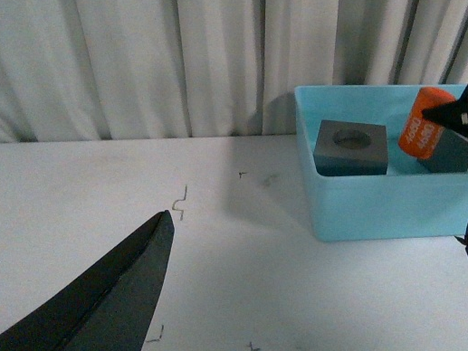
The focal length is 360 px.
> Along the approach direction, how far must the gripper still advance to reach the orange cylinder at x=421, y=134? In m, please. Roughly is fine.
Approx. 0.33 metres.
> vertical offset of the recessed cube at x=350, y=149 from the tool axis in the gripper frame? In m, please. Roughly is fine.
The TCP, moving up or down in the end effector's frame to center on the recessed cube at x=350, y=149, needs to go 0.17 metres down.
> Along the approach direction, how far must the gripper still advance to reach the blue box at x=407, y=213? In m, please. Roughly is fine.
Approx. 0.24 metres.
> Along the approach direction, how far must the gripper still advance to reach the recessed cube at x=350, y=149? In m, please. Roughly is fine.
Approx. 0.31 metres.
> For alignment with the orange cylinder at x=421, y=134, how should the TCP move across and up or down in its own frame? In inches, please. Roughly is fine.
You'd move 7 inches to the right and 6 inches down.
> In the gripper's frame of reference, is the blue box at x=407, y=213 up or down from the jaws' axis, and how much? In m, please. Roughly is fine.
For the arm to point straight at the blue box at x=407, y=213, its up/down shift in the tool frame is 0.21 metres down.
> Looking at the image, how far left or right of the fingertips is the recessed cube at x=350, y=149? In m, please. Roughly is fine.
Just about 0.08 metres to the right.
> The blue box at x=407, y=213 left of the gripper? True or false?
false
